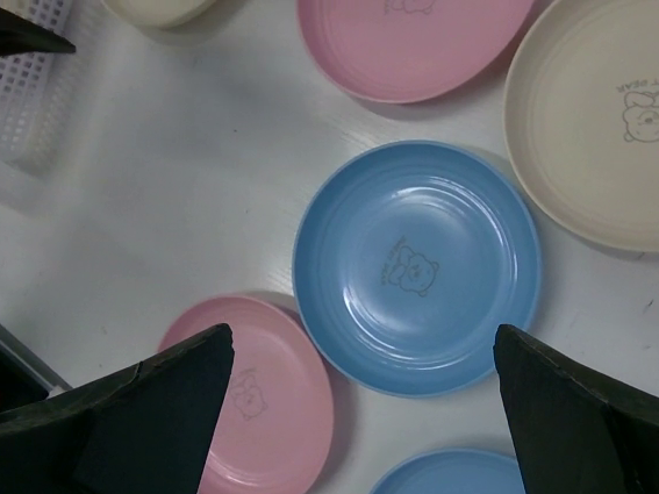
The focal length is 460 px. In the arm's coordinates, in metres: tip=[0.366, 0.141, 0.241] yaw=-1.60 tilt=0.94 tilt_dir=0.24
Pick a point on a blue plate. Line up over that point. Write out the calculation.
Blue plate: pixel (418, 256)
Going straight down, the gripper lands at: (470, 304)
Offset right in the picture ≈ -0.042 m
Offset up in the picture ≈ 0.039 m
Picture right, in the arm's axes = (cos(yaw), sin(yaw)) = (cos(-1.60), sin(-1.60)) = (-0.029, -1.000)
Picture up, in the arm's axes = (-sin(yaw), cos(yaw)) = (1.000, -0.029)
Move = offset right × picture right + offset up × picture up = -0.042 × (-0.029, -1.000) + 0.039 × (1.000, -0.029) = (0.040, 0.041) m
New position = tip + move = (0.366, 0.141) + (0.040, 0.041) = (0.406, 0.182) m
Length of the move = √(0.040² + 0.041²) = 0.057 m
Lined up before moving (within 0.02 m)? 0.057 ≥ 0.02, so no
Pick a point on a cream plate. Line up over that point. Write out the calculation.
Cream plate: pixel (622, 90)
Going straight down, the gripper lands at: (470, 304)
Offset right in the picture ≈ 0.108 m
Offset up in the picture ≈ 0.152 m
Picture right, in the arm's axes = (cos(yaw), sin(yaw)) = (cos(-1.60), sin(-1.60)) = (-0.029, -1.000)
Picture up, in the arm's axes = (-sin(yaw), cos(yaw)) = (1.000, -0.029)
Move = offset right × picture right + offset up × picture up = 0.108 × (-0.029, -1.000) + 0.152 × (1.000, -0.029) = (0.149, -0.112) m
New position = tip + move = (0.366, 0.141) + (0.149, -0.112) = (0.515, 0.029) m
Length of the move = √(0.149² + (-0.112)²) = 0.186 m
Lined up before moving (within 0.02 m)? 0.186 ≥ 0.02, so no
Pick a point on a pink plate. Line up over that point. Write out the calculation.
Pink plate: pixel (269, 450)
Going straight down, the gripper lands at: (470, 304)
Offset right in the picture ≈ -0.186 m
Offset up in the picture ≈ -0.138 m
Picture right, in the arm's axes = (cos(yaw), sin(yaw)) = (cos(-1.60), sin(-1.60)) = (-0.029, -1.000)
Picture up, in the arm's axes = (-sin(yaw), cos(yaw)) = (1.000, -0.029)
Move = offset right × picture right + offset up × picture up = -0.186 × (-0.029, -1.000) + (-0.138) × (1.000, -0.029) = (-0.133, 0.190) m
New position = tip + move = (0.366, 0.141) + (-0.133, 0.190) = (0.233, 0.331) m
Length of the move = √((-0.133)² + 0.190²) = 0.232 m
Lined up before moving (within 0.02 m)? 0.232 ≥ 0.02, so no
